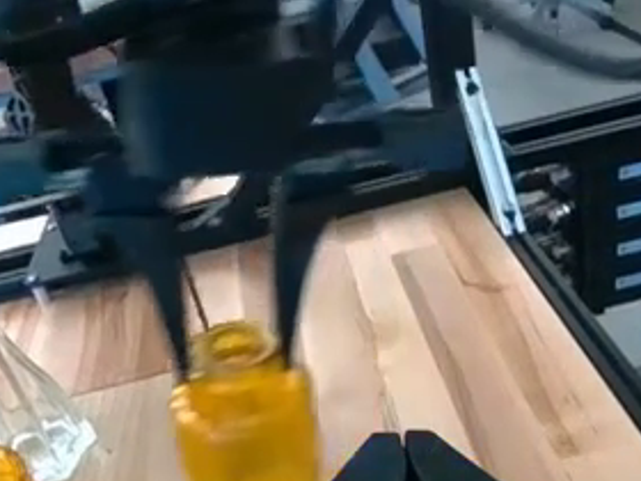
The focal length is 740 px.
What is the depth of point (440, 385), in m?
0.50
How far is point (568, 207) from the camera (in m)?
0.74
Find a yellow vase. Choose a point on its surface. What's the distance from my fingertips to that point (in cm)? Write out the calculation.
Where the fingertips would meet: at (410, 468), depth ≈ 11.0 cm
Yellow vase: at (241, 411), depth ≈ 29.1 cm
Ahead = object depth − fingertip depth = 29.1 − 11.0 = 18.1 cm
Right of the fingertips ≈ -4.9 cm
Down from the fingertips ≈ 0.9 cm
Distance = √(ahead² + right² + down²) = √(18.1² + (-4.9)² + 0.9²) = 18.8 cm
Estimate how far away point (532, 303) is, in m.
0.55
